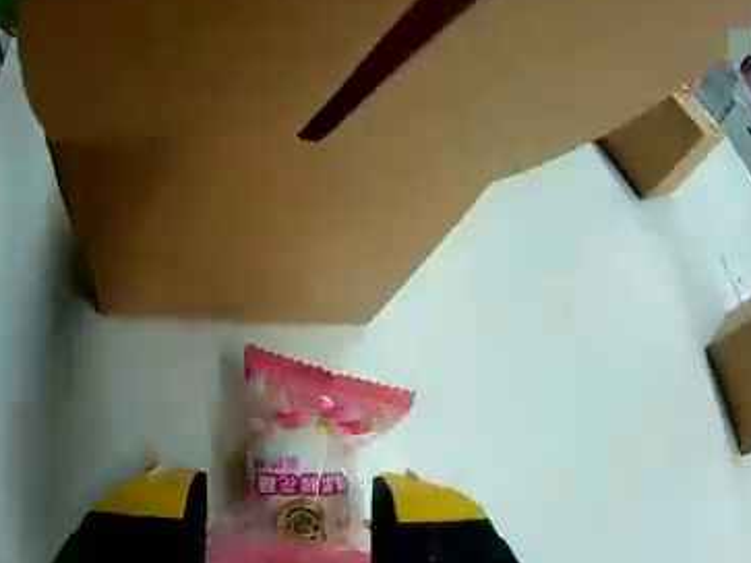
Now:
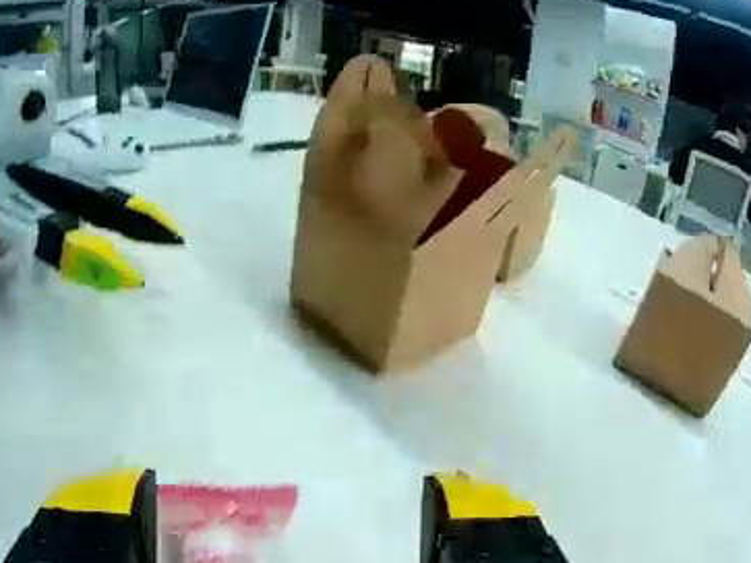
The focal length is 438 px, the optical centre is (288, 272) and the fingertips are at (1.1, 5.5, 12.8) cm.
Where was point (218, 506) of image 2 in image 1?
[319, 396]
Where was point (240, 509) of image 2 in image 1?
[341, 407]
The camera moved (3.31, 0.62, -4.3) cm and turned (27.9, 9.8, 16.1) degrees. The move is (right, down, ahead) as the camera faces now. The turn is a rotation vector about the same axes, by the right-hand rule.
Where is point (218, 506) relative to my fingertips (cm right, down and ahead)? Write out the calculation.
In image 1: (319, 396)
Lens distortion: too large to triangulate
Estimated depth ≈ 14.1 cm
Right of the camera ≈ -2.5 cm
Down from the camera ≈ 8.5 cm
Offset = (right, down, depth) - fingertips = (-2.5, 8.5, 14.1) - (1.1, 5.5, 12.8) = (-3.6, 3.0, 1.3) cm
Would the fingertips close on that exact spot? no
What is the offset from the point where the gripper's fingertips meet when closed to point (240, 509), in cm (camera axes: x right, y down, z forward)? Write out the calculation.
In image 1: (341, 407)
Lens distortion: too large to triangulate
Estimated depth ≈ 14.1 cm
Right of the camera ≈ -1.7 cm
Down from the camera ≈ 8.6 cm
Offset = (right, down, depth) - fingertips = (-1.7, 8.6, 14.1) - (1.1, 5.5, 12.8) = (-2.8, 3.1, 1.3) cm
Would the fingertips close on that exact spot? no
